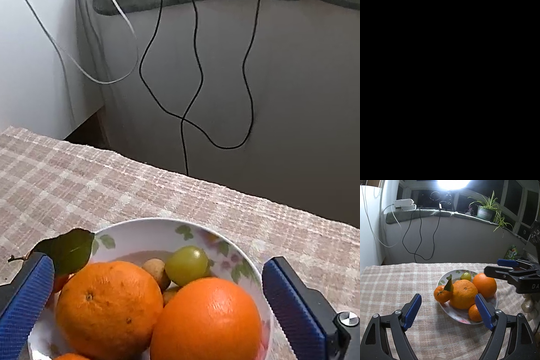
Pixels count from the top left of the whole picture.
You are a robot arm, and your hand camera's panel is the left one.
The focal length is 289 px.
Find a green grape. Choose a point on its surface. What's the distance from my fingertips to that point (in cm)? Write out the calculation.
Where the fingertips would meet: at (157, 259), depth ≈ 12.9 cm
Green grape: at (187, 265), depth ≈ 19.8 cm
Forward = object depth - fingertip depth = 19.8 - 12.9 = 6.9 cm
Right of the fingertips ≈ 2.1 cm
Down from the fingertips ≈ 2.4 cm
Distance = sqrt(forward^2 + right^2 + down^2) = sqrt(6.9^2 + 2.1^2 + 2.4^2) = 7.6 cm
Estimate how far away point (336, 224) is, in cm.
24.7
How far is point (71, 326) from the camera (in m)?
0.158
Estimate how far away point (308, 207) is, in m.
0.593
